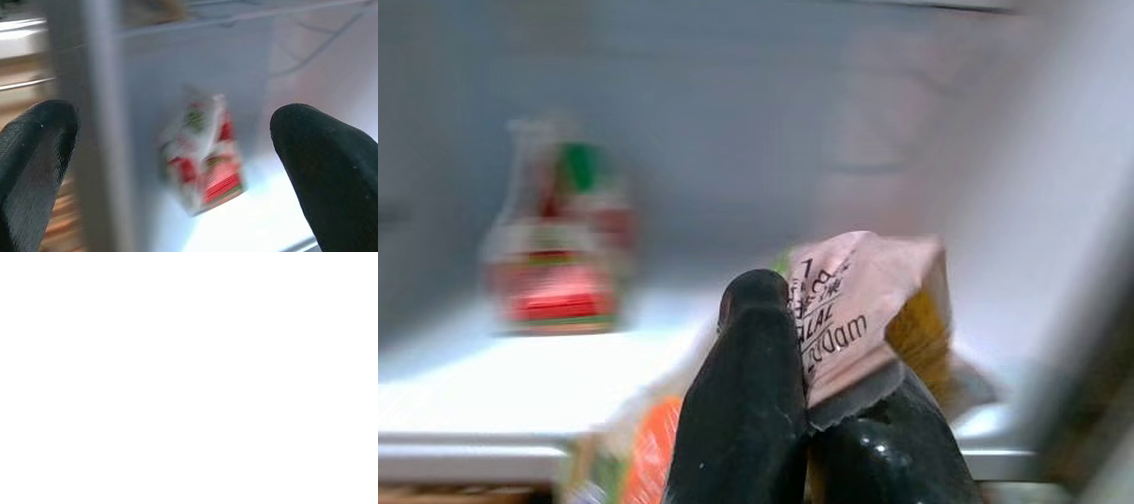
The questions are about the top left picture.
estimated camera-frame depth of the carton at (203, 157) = 320 millimetres.
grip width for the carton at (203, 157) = 84 millimetres.
